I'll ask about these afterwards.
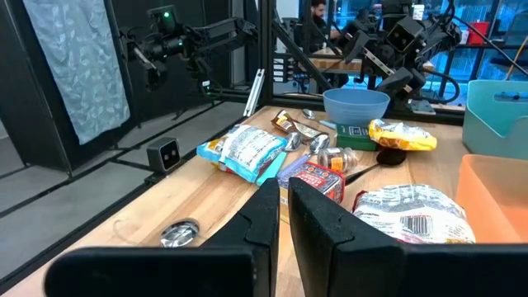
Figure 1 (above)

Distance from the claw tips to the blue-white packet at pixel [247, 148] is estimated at 12.5 in.
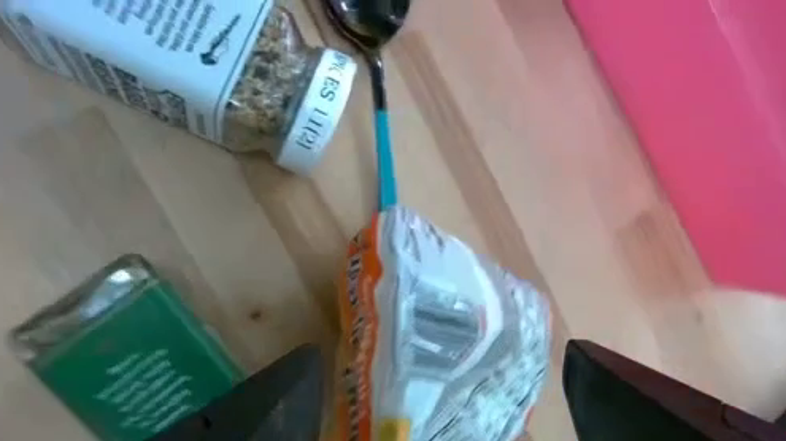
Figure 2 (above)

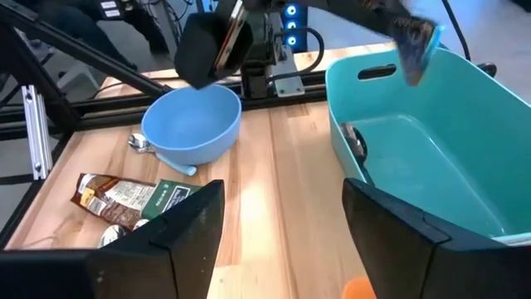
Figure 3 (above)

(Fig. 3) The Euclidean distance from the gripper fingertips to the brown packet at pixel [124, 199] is 13.6 in.
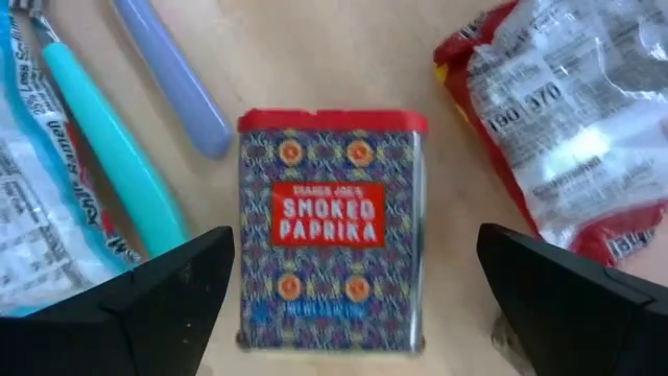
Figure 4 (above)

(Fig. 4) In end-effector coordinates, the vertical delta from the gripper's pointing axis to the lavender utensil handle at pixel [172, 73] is 1.9 in up.
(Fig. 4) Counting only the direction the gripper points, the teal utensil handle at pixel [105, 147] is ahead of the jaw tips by 1.9 in.
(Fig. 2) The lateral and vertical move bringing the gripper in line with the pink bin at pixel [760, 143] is 5.6 in to the right and 1.3 in up.
